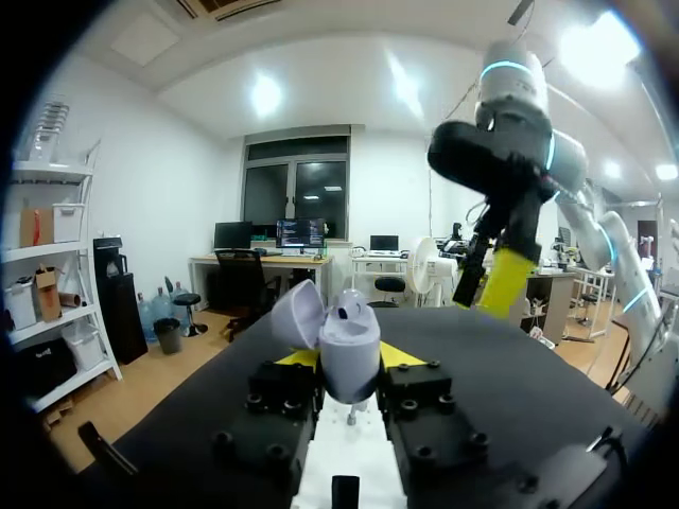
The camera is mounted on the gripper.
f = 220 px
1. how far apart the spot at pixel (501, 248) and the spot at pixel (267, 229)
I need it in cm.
319.8 centimetres
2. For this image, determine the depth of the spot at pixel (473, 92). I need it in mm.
1505 millimetres
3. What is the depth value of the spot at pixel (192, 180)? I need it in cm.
210.5 centimetres
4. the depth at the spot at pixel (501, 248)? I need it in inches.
4.4 inches
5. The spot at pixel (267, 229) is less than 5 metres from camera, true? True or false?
true
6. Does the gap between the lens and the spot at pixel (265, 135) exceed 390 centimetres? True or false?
false
